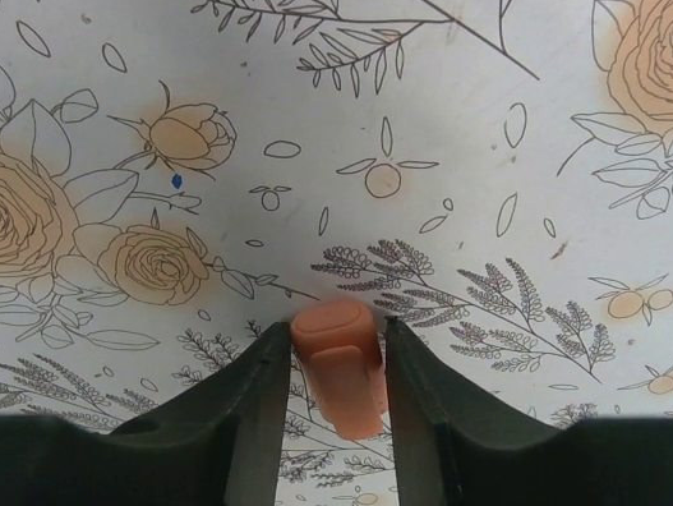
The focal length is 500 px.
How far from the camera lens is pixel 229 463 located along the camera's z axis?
0.061m

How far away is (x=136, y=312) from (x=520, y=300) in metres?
0.113

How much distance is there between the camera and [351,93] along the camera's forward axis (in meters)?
0.112

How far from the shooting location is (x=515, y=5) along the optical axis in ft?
0.338

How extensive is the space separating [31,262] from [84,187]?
0.030 metres

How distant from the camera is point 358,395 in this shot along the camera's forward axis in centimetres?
14.5

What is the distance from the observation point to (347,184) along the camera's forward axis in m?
0.124

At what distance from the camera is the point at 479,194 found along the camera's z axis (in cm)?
12.8

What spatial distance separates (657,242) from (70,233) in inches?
6.24

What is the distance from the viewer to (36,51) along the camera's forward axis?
0.103 meters

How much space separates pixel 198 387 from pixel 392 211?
65 mm

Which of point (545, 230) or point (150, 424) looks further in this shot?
point (545, 230)

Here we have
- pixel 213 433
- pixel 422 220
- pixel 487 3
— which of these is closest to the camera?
pixel 213 433

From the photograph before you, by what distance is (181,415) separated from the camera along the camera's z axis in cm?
7.7

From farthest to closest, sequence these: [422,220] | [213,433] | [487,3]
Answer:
[422,220] → [487,3] → [213,433]

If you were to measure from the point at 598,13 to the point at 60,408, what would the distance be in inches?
7.44

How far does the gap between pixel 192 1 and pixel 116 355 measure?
10.5 cm

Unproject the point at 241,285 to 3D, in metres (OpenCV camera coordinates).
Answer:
(-0.026, 0.009, 0.141)

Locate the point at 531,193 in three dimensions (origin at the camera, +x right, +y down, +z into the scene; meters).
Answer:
(0.050, -0.015, 0.128)

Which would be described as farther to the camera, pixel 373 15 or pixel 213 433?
pixel 373 15

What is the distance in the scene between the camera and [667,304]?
0.153 metres

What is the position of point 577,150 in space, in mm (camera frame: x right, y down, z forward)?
(59, -25, 122)
